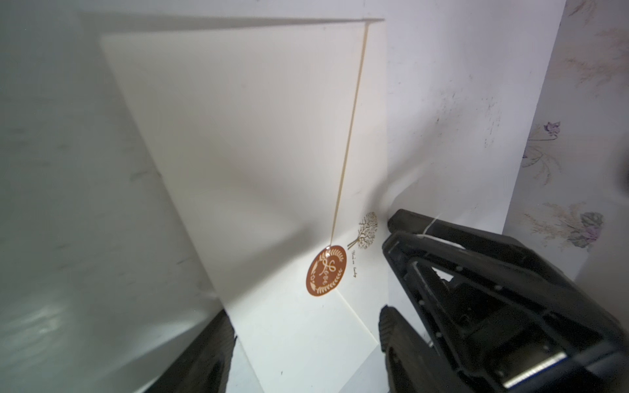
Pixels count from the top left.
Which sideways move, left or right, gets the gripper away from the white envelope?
right
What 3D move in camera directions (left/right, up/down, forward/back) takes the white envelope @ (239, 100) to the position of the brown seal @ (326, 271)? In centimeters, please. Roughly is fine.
right 3 cm, down 7 cm and forward 5 cm
